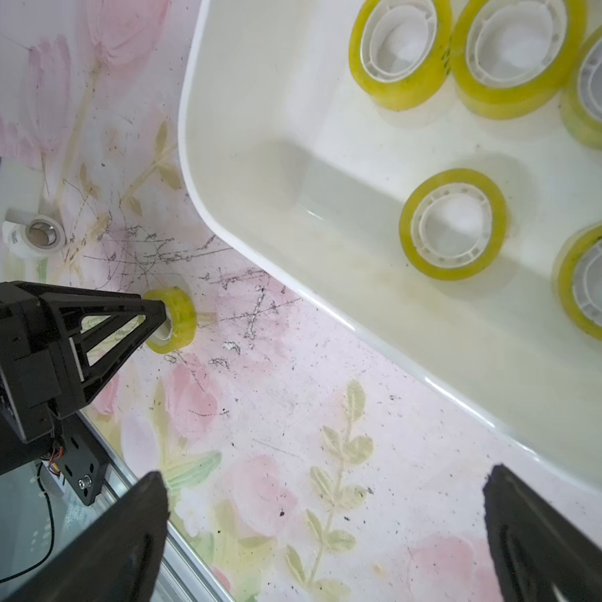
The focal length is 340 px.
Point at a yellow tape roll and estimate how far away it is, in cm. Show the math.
Pixel: (402, 30)
Endpoints: (348, 55), (448, 55)
Size in the image = 448 - 348 = 100 px
Real size ~ 4.7 cm
Depth = focal length * real size / size in the image = 340 * 4.7 / 100 = 16.0 cm
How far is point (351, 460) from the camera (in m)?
0.22
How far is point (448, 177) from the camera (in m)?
0.15
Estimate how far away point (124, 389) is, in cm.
32.8
